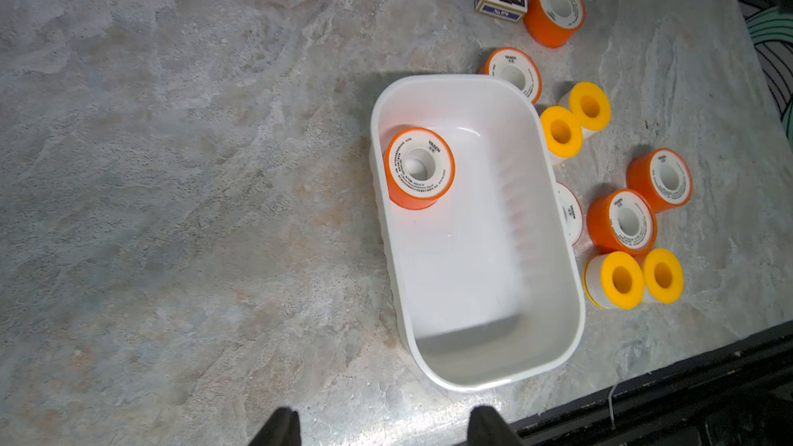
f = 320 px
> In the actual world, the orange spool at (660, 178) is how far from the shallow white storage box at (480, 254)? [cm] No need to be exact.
25
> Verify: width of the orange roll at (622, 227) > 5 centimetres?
Yes.
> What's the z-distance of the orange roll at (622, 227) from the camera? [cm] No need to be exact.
36
